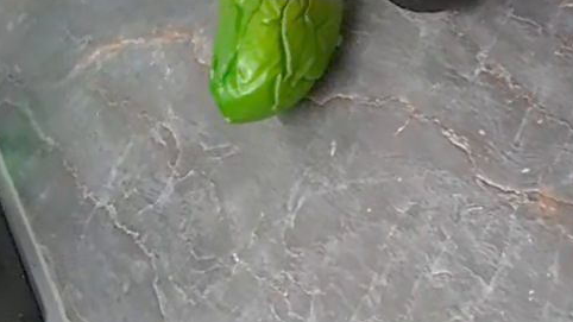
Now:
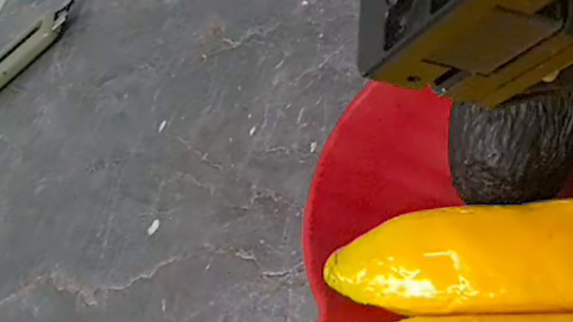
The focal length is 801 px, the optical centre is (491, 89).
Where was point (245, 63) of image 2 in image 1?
out of view
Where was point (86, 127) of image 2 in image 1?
out of view
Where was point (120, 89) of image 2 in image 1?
out of view
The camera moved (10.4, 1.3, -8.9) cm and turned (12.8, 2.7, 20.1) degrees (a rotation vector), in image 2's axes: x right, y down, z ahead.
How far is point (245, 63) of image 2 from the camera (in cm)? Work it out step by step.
Same point in image 1: out of view, so can't triangulate
Depth by eye ≈ 42.9 cm
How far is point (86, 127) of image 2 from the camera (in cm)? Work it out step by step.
Same point in image 1: out of view, so can't triangulate
Depth by eye ≈ 49.4 cm
